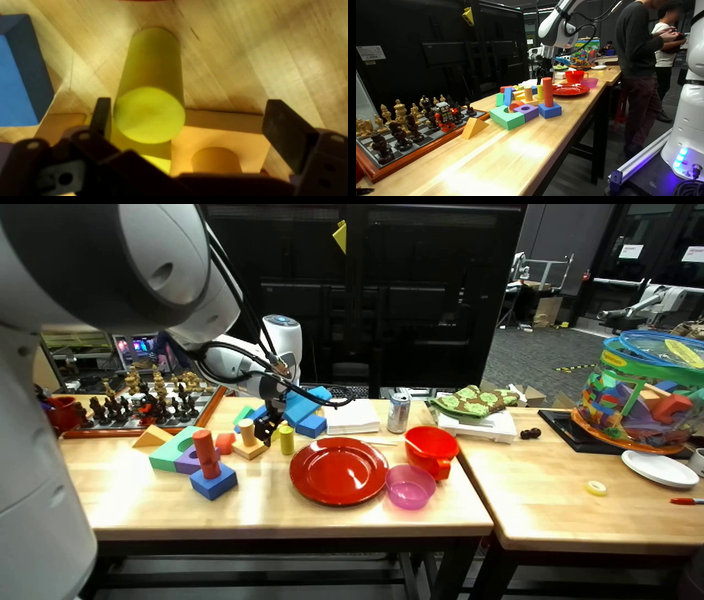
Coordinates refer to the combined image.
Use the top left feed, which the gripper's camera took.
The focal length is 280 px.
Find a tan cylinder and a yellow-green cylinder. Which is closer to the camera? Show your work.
Tan cylinder: at (214, 161), depth ~ 21.4 cm
Yellow-green cylinder: at (150, 115), depth ~ 14.4 cm
Compare the depths: 14.4 < 21.4
Closer to the camera: yellow-green cylinder
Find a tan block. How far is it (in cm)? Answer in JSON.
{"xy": [252, 141], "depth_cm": 21.5}
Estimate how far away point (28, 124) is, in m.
0.210
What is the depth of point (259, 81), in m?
0.214
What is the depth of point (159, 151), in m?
0.220
